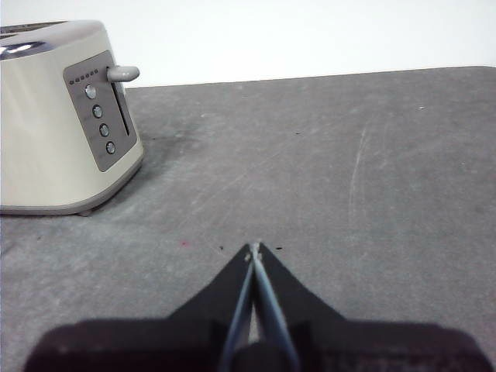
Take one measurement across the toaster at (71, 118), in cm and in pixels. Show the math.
Real size ≈ 19.9 cm
Edge pixels: (71, 21), (71, 213)
Size in the image = 213 − 21 = 192 px
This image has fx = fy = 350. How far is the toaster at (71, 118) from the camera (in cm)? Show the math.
Distance = focal length × real size ÷ size in the image = 350 × 19.9 ÷ 192 = 36.3 cm
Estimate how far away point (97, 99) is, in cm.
36.0
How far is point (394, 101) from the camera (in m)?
0.570
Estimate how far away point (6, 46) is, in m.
0.290
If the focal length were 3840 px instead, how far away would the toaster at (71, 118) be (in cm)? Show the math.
Distance = focal length × real size ÷ size in the image = 3840 × 19.9 ÷ 192 = 398.0 cm
